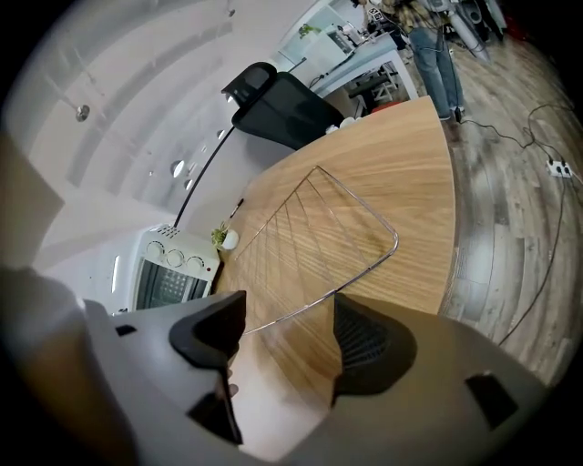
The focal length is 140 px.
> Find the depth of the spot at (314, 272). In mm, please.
Somewhere near 147 millimetres.
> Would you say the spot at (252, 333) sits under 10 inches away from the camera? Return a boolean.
true
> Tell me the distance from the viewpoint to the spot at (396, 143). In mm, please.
122 millimetres.
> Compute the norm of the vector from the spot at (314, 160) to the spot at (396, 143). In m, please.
About 0.159 metres apart.
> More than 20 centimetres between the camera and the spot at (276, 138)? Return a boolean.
true
